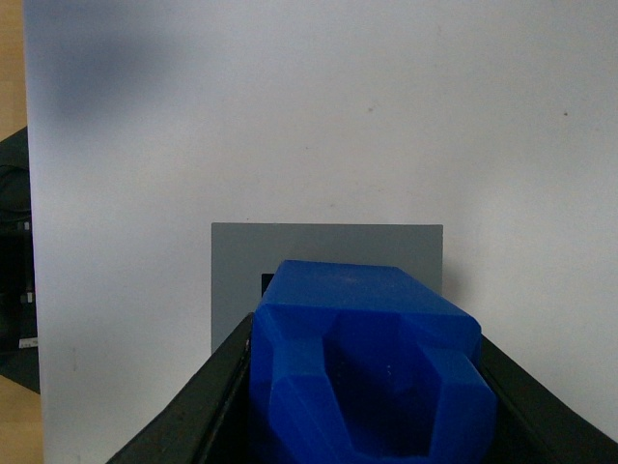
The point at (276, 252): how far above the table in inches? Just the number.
3.2
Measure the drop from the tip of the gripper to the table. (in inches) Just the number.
4.8
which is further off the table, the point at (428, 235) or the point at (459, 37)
point at (428, 235)
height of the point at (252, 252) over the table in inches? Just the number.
3.2
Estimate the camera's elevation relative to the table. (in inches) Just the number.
8.8
